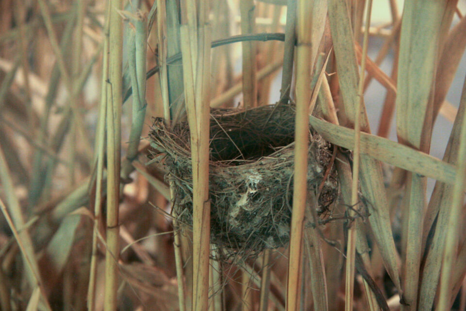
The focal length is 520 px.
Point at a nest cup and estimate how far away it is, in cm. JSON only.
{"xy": [245, 175], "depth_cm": 29.6}
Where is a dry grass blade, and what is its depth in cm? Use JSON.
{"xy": [386, 151], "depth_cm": 27.6}
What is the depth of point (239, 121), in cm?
38.2
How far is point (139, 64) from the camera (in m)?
0.306
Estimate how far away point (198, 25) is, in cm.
26.2
